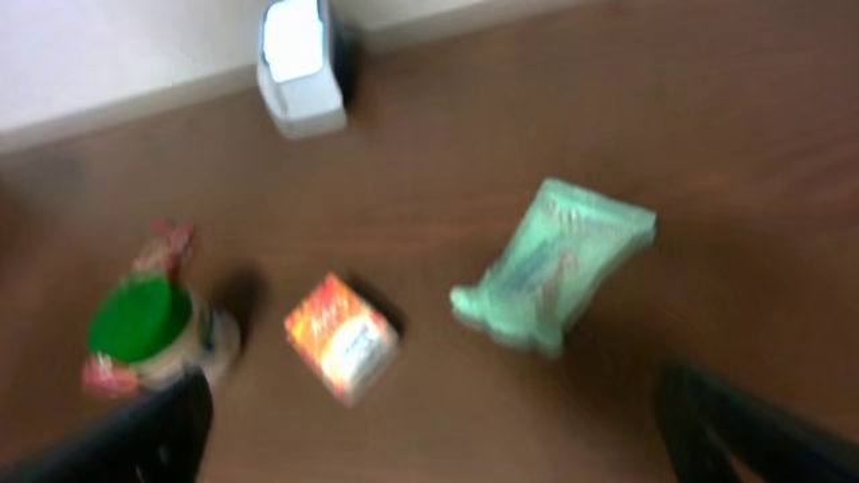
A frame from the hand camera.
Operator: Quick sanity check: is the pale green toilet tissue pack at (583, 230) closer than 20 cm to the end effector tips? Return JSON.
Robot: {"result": false}
